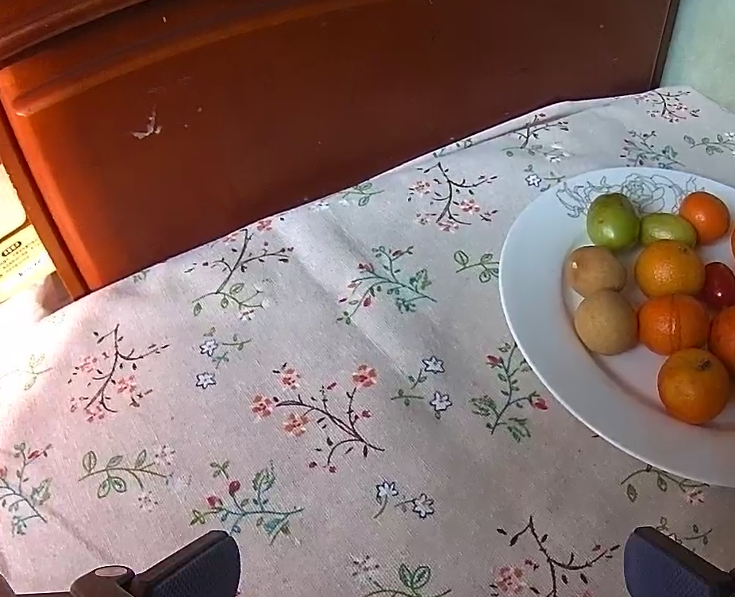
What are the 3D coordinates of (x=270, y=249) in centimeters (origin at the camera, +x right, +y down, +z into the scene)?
(-5.1, -2.6, 31.0)

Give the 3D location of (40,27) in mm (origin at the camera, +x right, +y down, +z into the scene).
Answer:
(-135, -116, 199)

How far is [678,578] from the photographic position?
0.313 ft

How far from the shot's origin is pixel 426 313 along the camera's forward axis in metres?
0.27

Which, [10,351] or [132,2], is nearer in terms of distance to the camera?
[132,2]

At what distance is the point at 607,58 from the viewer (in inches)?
15.02

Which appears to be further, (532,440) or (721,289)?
(721,289)

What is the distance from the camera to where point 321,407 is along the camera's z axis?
242 mm

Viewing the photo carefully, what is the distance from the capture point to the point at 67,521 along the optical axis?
0.21m

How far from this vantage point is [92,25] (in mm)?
221

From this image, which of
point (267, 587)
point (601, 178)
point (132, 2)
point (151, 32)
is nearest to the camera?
point (267, 587)

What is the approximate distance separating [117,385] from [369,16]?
0.22 m

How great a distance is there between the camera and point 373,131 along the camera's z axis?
339 millimetres

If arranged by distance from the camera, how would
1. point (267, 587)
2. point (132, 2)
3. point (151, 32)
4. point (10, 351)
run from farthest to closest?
point (10, 351) → point (151, 32) → point (132, 2) → point (267, 587)

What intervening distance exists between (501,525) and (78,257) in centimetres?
25.9

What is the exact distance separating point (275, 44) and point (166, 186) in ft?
0.30

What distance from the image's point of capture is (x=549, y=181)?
13.02 inches

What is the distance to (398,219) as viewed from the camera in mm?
319

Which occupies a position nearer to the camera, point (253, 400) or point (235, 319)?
point (253, 400)

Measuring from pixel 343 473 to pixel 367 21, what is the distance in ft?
0.73

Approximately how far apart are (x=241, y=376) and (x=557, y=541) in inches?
5.89

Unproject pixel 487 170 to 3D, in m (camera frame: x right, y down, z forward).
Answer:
(0.069, -0.077, 0.339)

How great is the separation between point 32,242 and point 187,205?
194mm
